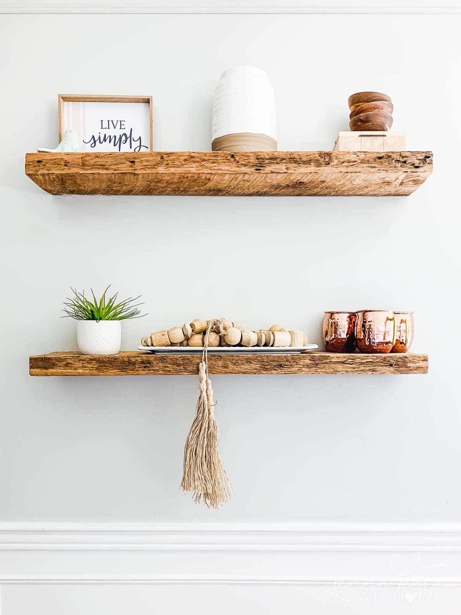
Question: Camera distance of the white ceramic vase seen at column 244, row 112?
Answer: About 5.2 ft

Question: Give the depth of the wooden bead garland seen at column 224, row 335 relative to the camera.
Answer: About 5.2 ft

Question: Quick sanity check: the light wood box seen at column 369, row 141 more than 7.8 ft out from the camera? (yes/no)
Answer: No

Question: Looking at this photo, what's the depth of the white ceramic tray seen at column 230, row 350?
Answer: About 5.1 ft

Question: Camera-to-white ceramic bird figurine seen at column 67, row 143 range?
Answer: About 5.2 ft

